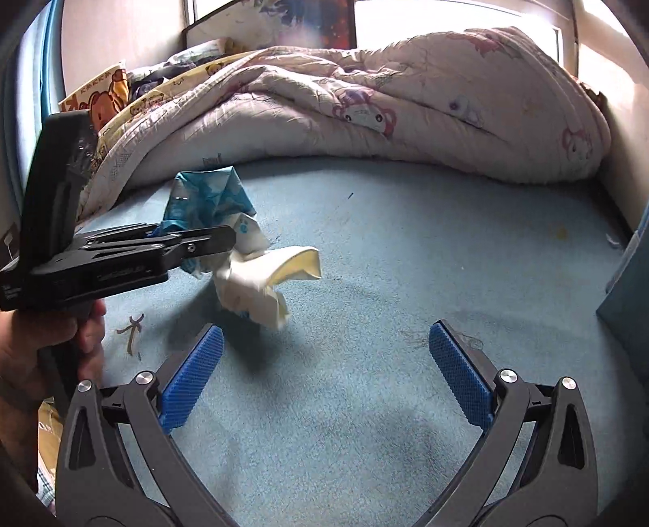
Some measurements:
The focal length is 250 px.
the spot at (513, 317) / the spot at (440, 206) distance (inches): 6
depth reading for the spot at (311, 339) (inches): 6
the spot at (190, 363) z distance from camera (inches): 3
the spot at (311, 339) → the spot at (383, 161) length (inches): 12
farther item, the spot at (188, 283) vs the spot at (513, 317): spot at (188, 283)
nearest pick (the spot at (469, 402), the spot at (440, 206)): spot at (469, 402)
